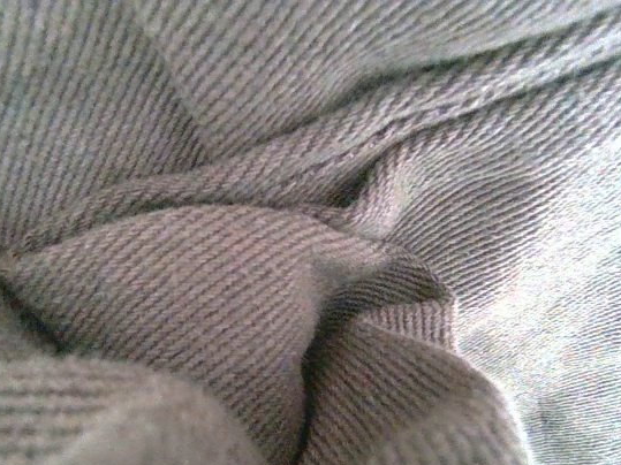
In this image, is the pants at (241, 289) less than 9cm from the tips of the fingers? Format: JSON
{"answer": true}
